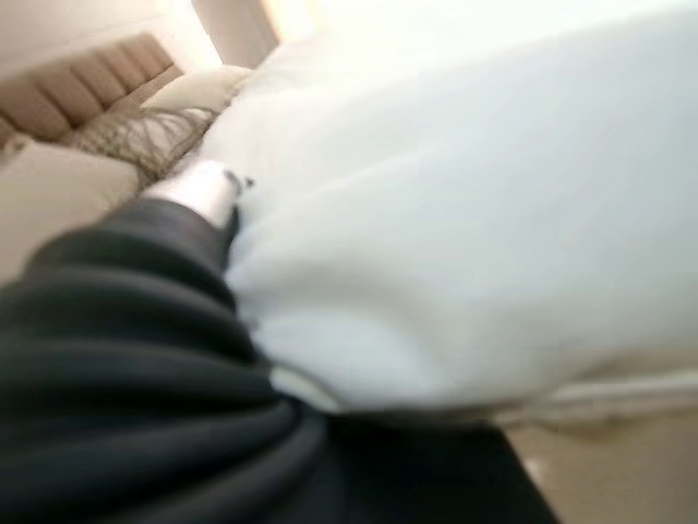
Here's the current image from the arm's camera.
> is the spot at (125, 20) nearer to camera compared to the spot at (23, 73)
(Y/N)
N
> Give the pixel coordinates of the padded headboard.
(76, 97)
